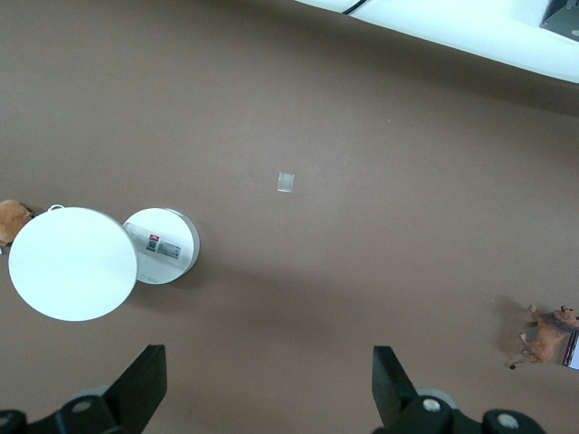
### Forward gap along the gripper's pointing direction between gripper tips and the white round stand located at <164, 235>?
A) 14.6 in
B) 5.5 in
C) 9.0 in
A)

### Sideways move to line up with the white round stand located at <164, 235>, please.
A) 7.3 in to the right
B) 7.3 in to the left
B)

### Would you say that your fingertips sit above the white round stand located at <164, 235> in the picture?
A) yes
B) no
B)

